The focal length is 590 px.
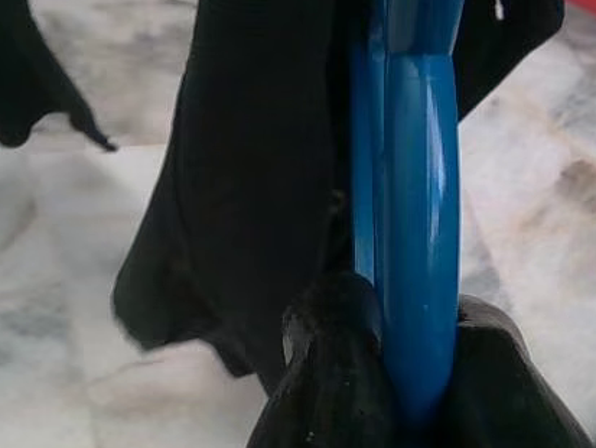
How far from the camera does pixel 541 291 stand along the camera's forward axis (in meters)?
0.86

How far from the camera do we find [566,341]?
2.705ft

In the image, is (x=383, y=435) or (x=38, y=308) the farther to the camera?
(x=38, y=308)

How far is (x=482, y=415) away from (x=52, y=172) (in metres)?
0.94

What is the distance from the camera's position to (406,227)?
0.210 ft

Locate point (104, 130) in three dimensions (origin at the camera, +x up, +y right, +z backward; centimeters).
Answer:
(14.6, -30.3, -94.5)

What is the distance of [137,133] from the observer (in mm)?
944

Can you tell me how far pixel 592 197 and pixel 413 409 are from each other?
3.232 feet

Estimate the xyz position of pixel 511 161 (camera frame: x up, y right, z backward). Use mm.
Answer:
(105, 357, -952)

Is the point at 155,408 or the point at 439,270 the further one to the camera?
the point at 155,408

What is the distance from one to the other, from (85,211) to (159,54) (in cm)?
30.6

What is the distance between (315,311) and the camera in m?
0.08

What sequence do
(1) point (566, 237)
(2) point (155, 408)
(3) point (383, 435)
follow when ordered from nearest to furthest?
(3) point (383, 435)
(2) point (155, 408)
(1) point (566, 237)

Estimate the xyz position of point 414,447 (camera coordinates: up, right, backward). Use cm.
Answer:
(-2.6, 1.4, -6.6)

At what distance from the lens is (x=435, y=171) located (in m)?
0.06

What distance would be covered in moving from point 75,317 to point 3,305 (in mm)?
101

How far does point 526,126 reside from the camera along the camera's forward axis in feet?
3.22

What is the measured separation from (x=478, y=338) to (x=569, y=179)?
97.4 cm

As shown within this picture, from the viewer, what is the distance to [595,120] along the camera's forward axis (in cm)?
99.1

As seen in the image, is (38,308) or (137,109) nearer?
(38,308)

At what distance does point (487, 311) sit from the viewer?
78mm

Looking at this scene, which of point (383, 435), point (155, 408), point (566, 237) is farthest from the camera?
point (566, 237)

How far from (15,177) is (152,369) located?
0.37m
